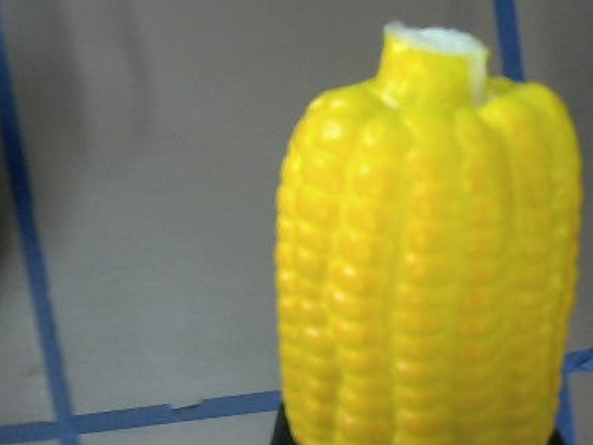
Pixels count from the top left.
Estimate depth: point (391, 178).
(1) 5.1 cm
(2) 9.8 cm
(2) 9.8 cm
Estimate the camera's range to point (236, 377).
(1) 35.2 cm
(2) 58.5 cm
(1) 35.2 cm
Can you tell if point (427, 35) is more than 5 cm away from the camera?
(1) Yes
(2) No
(1) Yes
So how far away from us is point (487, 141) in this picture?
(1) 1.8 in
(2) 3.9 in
(2) 3.9 in
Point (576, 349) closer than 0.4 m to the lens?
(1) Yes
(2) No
(1) Yes
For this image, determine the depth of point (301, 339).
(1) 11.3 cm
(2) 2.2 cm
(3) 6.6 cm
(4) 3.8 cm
(1) 11.3 cm
